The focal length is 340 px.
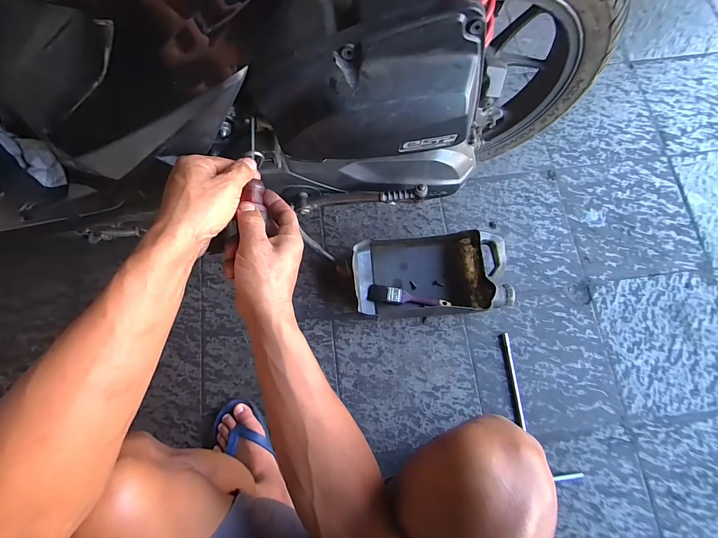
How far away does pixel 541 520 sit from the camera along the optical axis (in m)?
0.26

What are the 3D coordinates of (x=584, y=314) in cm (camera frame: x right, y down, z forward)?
(50.7, 10.2, 76.1)

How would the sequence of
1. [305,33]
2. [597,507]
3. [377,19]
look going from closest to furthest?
[377,19], [305,33], [597,507]

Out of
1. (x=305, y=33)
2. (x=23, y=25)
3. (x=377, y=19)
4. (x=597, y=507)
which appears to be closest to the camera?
(x=23, y=25)

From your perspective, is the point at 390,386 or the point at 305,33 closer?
the point at 305,33

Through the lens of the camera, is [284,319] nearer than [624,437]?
Yes

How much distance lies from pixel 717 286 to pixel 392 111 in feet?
3.01

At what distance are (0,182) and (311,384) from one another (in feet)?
1.70

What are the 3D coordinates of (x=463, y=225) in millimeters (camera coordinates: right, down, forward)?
(254, -106, 818)

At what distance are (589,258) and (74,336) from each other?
928 mm

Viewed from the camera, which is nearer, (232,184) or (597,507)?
(232,184)

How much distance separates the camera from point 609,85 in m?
0.91

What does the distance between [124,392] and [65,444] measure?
47 millimetres

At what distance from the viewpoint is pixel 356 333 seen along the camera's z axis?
0.76 meters

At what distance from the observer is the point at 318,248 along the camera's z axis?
75.1cm

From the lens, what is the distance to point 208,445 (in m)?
0.70

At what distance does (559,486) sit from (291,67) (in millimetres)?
869

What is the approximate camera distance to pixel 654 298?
0.77 m

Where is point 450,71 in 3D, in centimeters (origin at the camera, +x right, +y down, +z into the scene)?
(9.5, -20.6, 35.1)

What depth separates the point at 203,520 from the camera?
0.35 meters

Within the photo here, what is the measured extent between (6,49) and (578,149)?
41.07 inches

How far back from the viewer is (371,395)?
0.72 metres

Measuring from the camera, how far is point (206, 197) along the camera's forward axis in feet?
1.04
